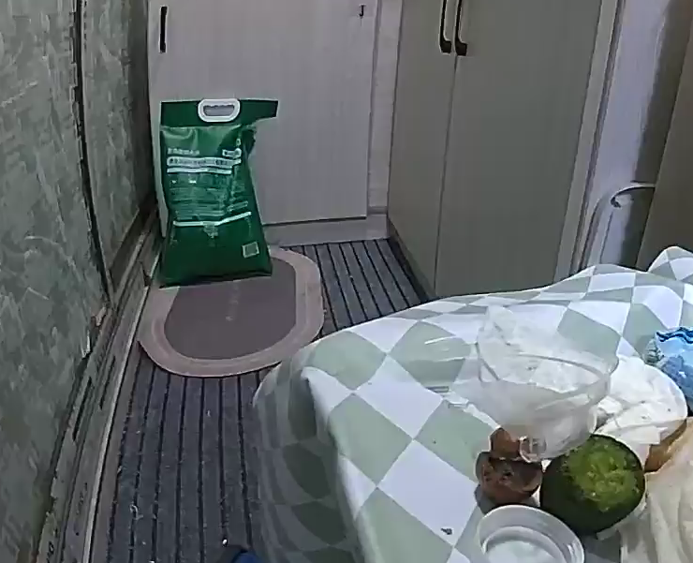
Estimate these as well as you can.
Tell me how far into the scene the green fruit peel seen at [591, 478] sits, measured from the camera. Measure in mm. Answer in JSON.
Answer: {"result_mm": 146}
Do you think the spot at pixel [284, 305] or the spot at pixel [270, 445] is closer to the camera? Answer in JSON.
Answer: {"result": "spot at pixel [270, 445]"}
Out of the spot at pixel [287, 411] and the green sack seen at [211, 203], which one is the farther away? Answer in JSON.
Answer: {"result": "green sack seen at [211, 203]"}
800 mm — is the spot at pixel [24, 202] closer than that to the camera? Answer in JSON.
Answer: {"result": true}
Estimate how far the green fruit peel seen at [591, 478] lies from the green sack seen at [211, 203] in the physical scene. Measure in mm. Answer in JSON.
Answer: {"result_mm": 1209}
The spot at pixel [361, 377] — depth in mm? Answer in JSON.
Answer: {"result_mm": 219}
